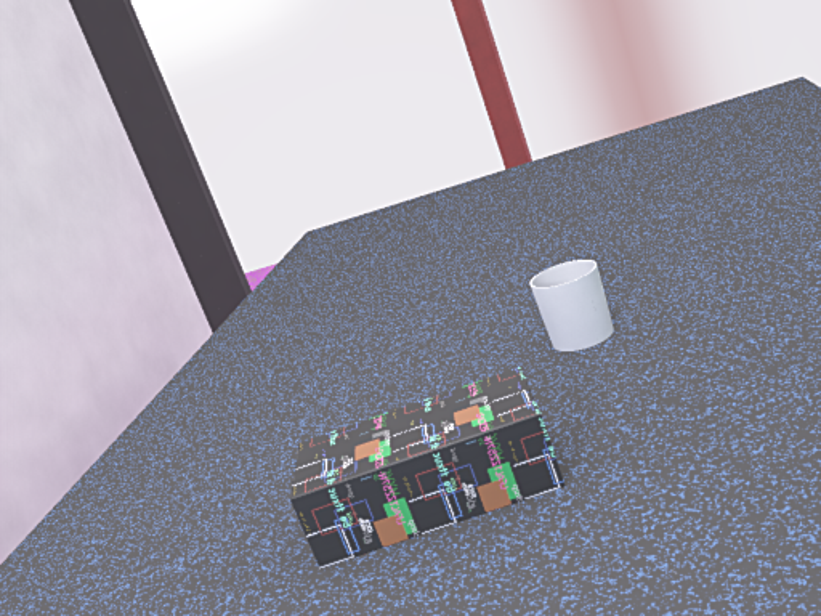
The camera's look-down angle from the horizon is 16 deg.
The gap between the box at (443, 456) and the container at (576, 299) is 0.108 m.
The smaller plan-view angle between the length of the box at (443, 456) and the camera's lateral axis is 3 deg.
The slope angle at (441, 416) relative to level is 0 deg.
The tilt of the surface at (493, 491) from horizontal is 90 deg.
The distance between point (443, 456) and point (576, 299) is 0.194 m.
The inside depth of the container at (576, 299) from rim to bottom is 0.045 m.
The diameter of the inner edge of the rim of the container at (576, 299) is 0.043 m.
